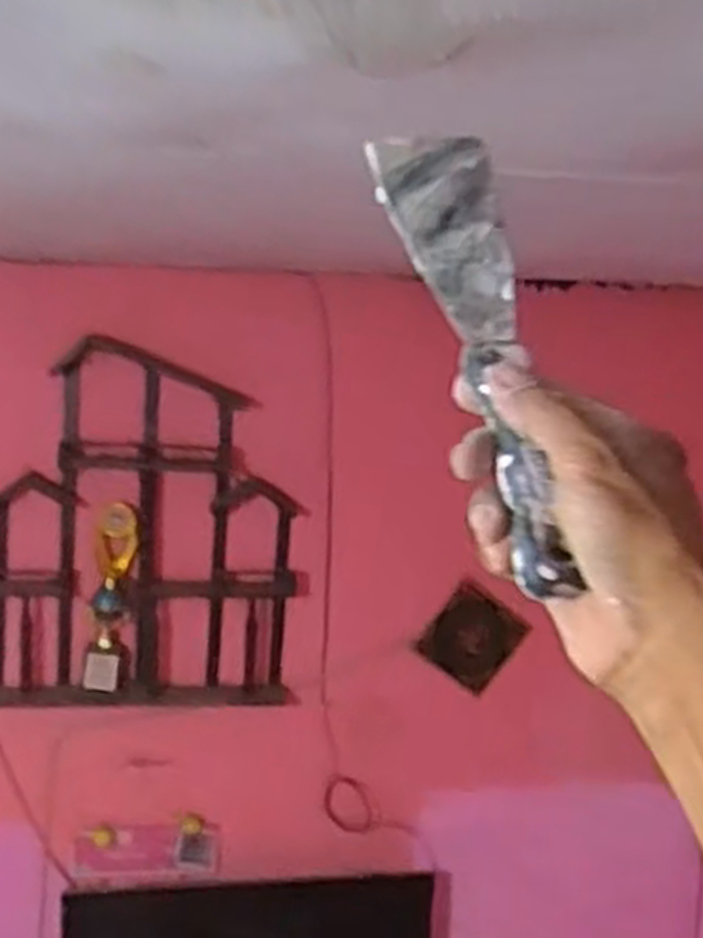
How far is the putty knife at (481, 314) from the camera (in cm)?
42.9
